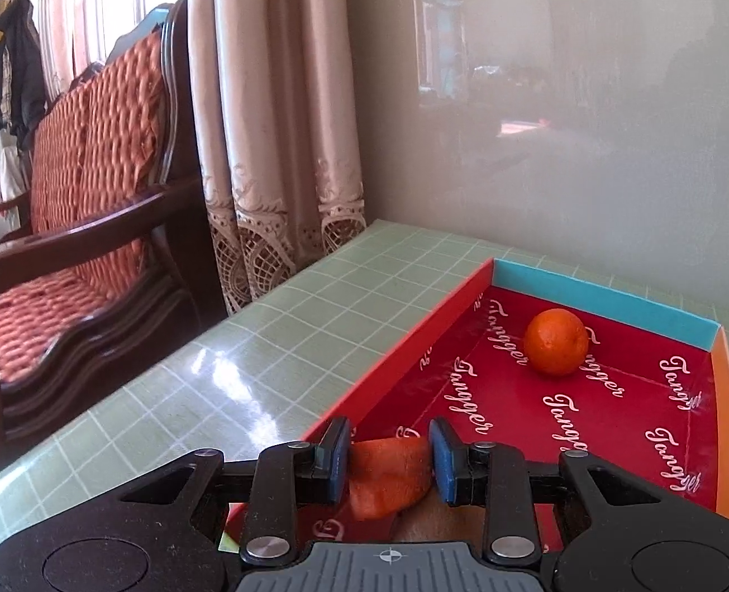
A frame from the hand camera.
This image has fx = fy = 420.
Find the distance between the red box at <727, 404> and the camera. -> 14.0 cm
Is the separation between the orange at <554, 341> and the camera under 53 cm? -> yes
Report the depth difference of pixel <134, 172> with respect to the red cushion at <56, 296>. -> -20.6 cm
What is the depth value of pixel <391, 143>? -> 51.4 cm
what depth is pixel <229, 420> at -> 23.3 cm
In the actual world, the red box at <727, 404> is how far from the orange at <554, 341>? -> 11.0 cm
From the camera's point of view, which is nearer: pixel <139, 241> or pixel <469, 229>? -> pixel <469, 229>
